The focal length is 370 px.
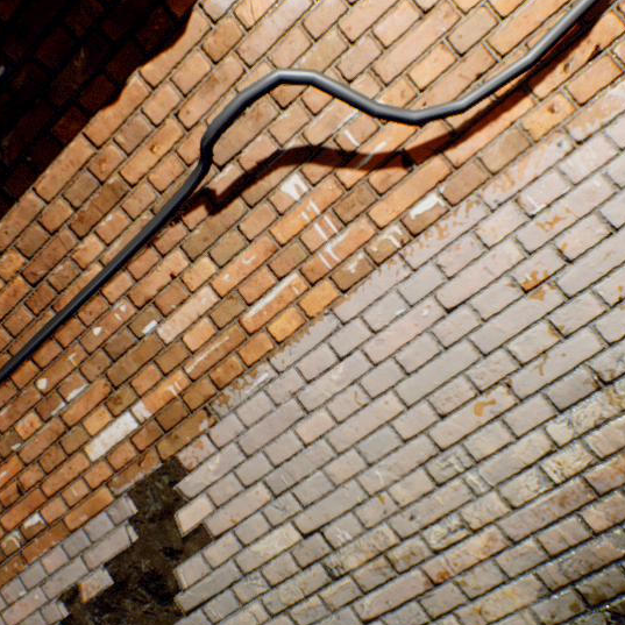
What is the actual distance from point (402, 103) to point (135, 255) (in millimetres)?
1147

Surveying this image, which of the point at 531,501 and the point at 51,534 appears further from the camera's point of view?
the point at 51,534

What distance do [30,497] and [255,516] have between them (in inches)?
43.4

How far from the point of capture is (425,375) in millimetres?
1333

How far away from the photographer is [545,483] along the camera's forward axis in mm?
1281

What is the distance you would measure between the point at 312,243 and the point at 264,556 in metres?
1.24

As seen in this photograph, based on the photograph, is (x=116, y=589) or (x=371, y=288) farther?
(x=116, y=589)

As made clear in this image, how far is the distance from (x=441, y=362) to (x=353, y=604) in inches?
38.3

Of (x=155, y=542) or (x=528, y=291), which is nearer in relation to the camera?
(x=528, y=291)

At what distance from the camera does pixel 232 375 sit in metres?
1.46

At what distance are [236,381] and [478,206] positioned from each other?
1077 millimetres

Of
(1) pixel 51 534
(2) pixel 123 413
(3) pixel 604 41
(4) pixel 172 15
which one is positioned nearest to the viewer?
(3) pixel 604 41

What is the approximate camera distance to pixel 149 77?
131cm

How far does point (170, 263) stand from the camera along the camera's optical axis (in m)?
1.46

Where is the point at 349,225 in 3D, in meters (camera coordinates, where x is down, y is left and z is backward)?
(-0.32, -0.13, -1.34)

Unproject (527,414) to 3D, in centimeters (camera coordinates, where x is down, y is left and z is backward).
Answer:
(34, -71, -128)

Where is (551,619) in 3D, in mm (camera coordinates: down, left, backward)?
(1017, -787, -1299)

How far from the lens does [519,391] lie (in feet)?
4.20

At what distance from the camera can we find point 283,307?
1.41 metres

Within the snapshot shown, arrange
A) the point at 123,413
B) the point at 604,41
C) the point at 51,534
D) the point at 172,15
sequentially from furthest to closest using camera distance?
the point at 51,534, the point at 123,413, the point at 172,15, the point at 604,41

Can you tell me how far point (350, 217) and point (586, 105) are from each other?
31.0 inches

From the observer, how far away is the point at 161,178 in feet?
4.60

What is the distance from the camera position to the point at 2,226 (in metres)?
1.46
